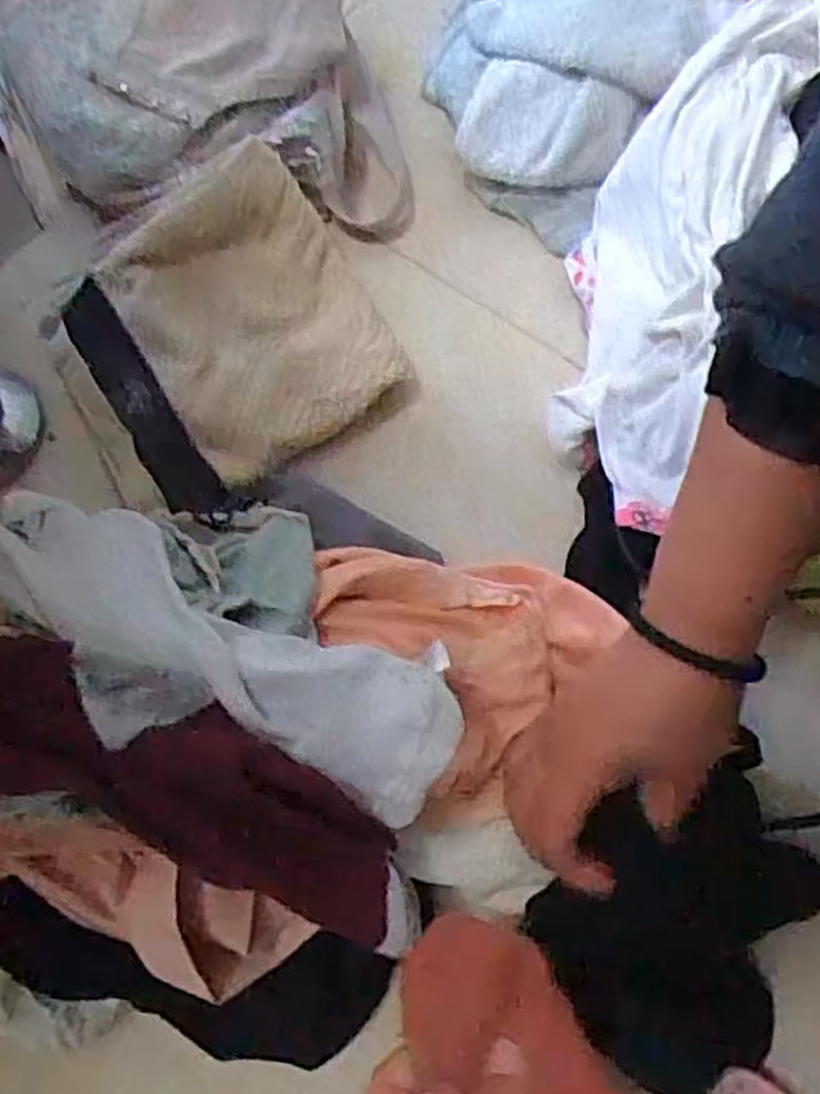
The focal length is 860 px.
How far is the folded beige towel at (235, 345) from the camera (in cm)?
45.4
